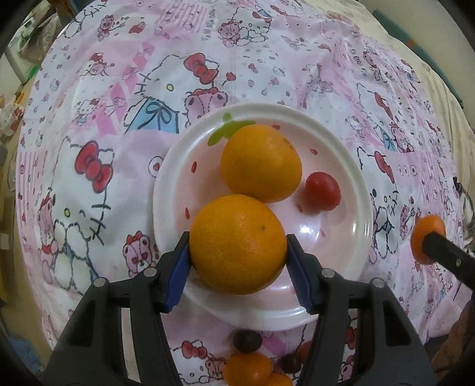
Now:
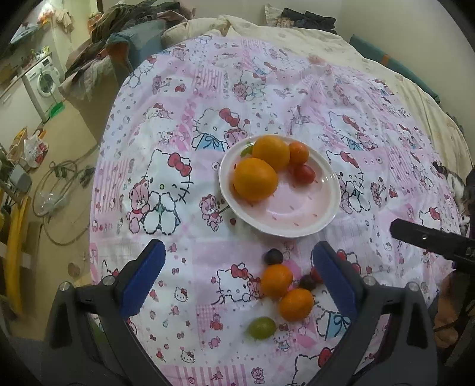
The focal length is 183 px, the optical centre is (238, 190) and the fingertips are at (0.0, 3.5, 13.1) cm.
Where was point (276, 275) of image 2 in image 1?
[248, 373]
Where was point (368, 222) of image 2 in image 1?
[391, 274]
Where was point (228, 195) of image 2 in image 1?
[170, 244]
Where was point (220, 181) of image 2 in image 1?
[155, 206]
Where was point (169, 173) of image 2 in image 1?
[76, 186]
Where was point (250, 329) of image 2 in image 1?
out of view
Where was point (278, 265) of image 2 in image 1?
[253, 355]
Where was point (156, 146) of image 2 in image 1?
[67, 130]
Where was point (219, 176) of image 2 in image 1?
[154, 194]
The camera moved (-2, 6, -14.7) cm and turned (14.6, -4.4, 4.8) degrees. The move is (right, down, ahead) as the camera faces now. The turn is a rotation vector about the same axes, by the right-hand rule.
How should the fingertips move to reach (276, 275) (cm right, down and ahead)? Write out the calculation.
In image 1: (248, 373)
Lens distortion: too large to triangulate
Depth by eye ≈ 19.1 cm
Right of the camera ≈ 4.3 cm
Down from the camera ≈ 9.7 cm
From the fingertips = (right, down, depth) - fingertips = (4.3, 9.7, 19.1) - (0.0, 3.5, 13.1) = (4.3, 6.2, 6.0) cm
Would the fingertips close on that exact spot? no
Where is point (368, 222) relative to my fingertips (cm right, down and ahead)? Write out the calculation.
In image 1: (391, 274)
Lens distortion: too large to triangulate
Depth by eye ≈ 24.8 cm
Right of the camera ≈ 21.8 cm
Down from the camera ≈ 5.4 cm
From the fingertips = (right, down, depth) - fingertips = (21.8, 5.4, 24.8) - (0.0, 3.5, 13.1) = (21.8, 1.9, 11.7) cm
Would the fingertips close on that exact spot? no
